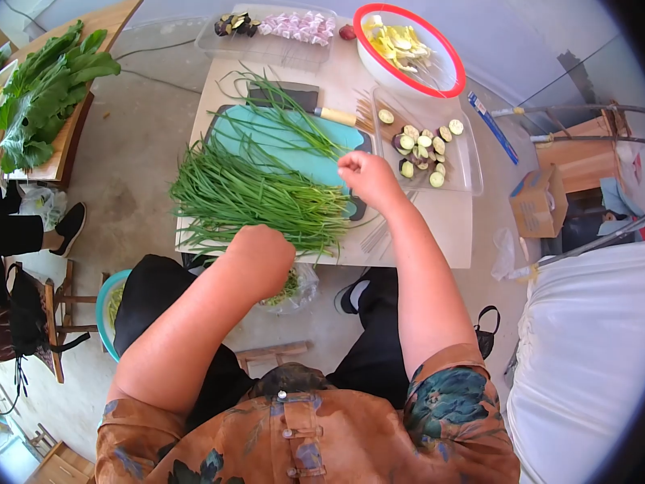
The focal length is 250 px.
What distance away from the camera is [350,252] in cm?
56.2

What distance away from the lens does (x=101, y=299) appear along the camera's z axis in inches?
20.79

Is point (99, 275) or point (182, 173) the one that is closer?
point (182, 173)

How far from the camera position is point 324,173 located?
1.767ft

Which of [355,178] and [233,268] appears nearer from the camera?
[233,268]

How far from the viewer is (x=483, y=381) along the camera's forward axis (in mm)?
208

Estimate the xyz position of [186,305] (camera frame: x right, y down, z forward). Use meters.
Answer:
(-0.142, 0.069, 0.229)

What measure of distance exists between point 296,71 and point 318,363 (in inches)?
35.99

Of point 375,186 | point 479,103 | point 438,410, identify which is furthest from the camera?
point 479,103

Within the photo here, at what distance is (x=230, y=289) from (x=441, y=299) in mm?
264

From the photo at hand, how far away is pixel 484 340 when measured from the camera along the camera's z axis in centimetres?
58.7

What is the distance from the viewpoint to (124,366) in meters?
0.193

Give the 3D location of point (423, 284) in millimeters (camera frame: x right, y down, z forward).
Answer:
(139, 59, 319)

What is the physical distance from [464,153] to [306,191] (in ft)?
1.776

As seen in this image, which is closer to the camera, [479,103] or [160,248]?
[160,248]

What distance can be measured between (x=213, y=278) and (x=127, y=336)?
0.164 meters

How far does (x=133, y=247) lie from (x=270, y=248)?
70.1 cm

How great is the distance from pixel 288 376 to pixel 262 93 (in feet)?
2.086

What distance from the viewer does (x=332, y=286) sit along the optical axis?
2.767 feet

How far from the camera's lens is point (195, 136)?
471 millimetres

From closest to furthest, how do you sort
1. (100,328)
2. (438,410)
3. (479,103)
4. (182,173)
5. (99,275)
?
(438,410), (182,173), (100,328), (99,275), (479,103)

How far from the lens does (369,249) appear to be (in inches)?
22.55

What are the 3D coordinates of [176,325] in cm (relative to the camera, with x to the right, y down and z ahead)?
(-15.1, 9.0, 21.8)
